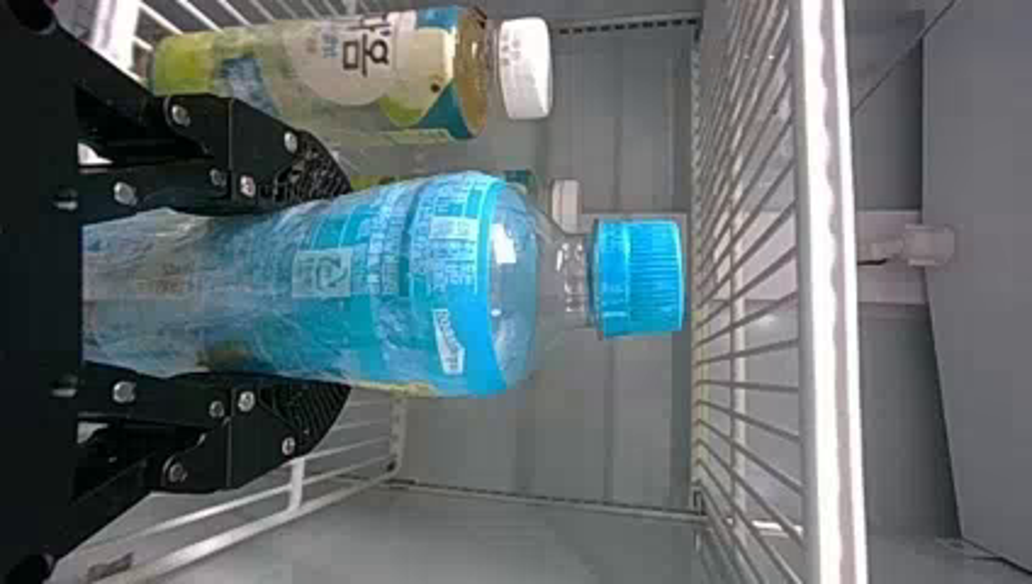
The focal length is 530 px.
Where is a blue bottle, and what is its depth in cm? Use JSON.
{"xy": [407, 285], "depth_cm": 12.5}
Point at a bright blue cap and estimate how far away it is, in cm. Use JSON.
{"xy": [638, 259], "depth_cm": 14.0}
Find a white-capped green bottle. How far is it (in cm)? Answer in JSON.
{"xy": [395, 79], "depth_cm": 21.4}
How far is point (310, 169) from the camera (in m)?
0.16
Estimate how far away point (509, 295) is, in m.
0.13
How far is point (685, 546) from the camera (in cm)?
37.3
